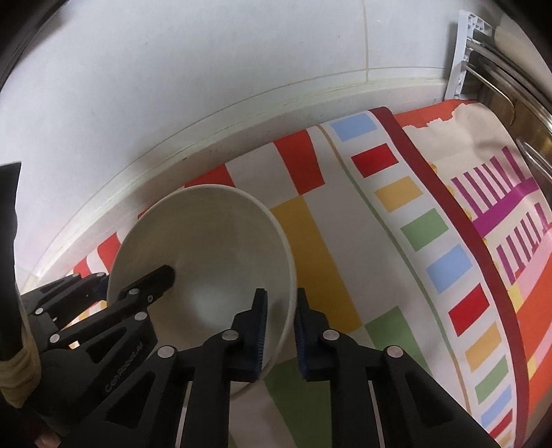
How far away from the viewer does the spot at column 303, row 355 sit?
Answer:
Approximately 0.07 meters.
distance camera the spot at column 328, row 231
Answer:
Approximately 0.15 meters.
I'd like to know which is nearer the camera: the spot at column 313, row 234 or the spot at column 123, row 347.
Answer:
The spot at column 123, row 347.
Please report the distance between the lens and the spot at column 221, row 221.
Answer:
Approximately 0.14 meters.
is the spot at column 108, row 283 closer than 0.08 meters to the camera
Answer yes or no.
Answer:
No.
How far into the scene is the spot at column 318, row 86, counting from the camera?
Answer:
Approximately 0.16 meters.
